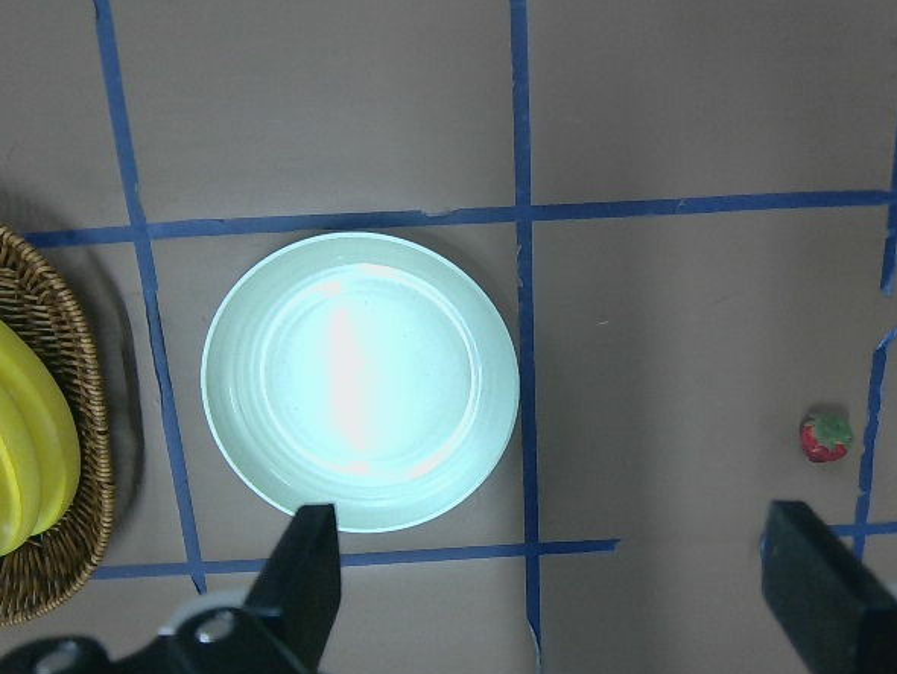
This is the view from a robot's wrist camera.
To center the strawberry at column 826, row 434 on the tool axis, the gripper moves 19.9 centimetres right and 8.2 centimetres down.
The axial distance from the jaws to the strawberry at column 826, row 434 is 30.8 centimetres.
